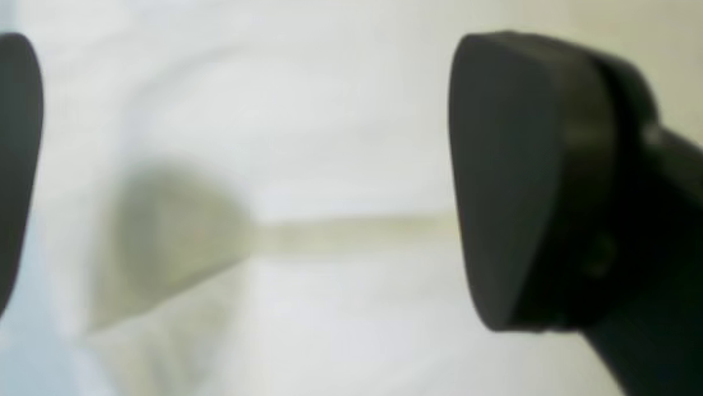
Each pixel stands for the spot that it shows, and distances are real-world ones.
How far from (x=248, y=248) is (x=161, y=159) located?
3.4 centimetres

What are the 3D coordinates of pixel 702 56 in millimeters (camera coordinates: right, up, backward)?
(88, 37, -186)

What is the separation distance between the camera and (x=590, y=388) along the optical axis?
0.631ft

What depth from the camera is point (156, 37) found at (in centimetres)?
18.4

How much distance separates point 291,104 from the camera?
185mm

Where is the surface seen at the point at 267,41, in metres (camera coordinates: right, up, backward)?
(-0.023, 0.042, -0.183)

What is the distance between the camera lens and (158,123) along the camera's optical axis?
18.7 centimetres

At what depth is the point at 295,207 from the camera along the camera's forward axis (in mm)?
188

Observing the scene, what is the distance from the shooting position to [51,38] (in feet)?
0.608

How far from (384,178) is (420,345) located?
0.045 m

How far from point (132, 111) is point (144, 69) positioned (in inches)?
0.48

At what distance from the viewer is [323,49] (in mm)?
182

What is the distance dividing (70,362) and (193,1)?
0.108m

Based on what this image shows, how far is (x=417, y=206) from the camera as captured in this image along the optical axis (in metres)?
0.187

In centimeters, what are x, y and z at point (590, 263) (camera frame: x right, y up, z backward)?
(2.6, -0.7, -8.4)

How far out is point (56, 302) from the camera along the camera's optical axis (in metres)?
0.195

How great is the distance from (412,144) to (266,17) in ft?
0.170

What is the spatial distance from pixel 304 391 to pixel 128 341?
0.168ft
